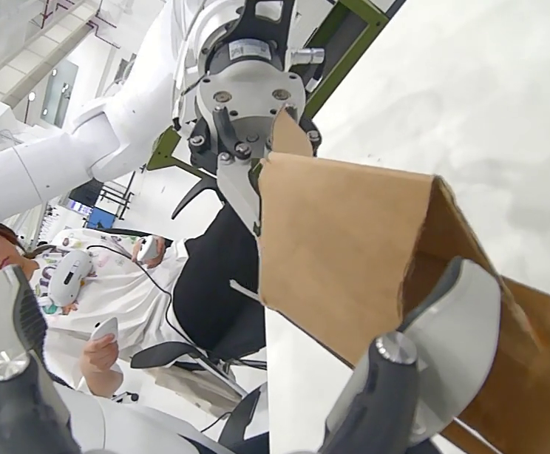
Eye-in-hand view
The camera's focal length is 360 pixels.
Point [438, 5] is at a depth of 44 centimeters.
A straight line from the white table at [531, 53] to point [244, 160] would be 28 centimeters long.
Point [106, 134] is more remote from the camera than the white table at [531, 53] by 13 centimeters.
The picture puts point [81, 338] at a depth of 85 centimeters.
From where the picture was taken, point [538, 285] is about 25 centimeters away.
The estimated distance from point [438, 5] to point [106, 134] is 44 centimeters.
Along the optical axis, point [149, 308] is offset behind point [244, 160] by 65 centimeters.
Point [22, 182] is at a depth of 44 centimeters.
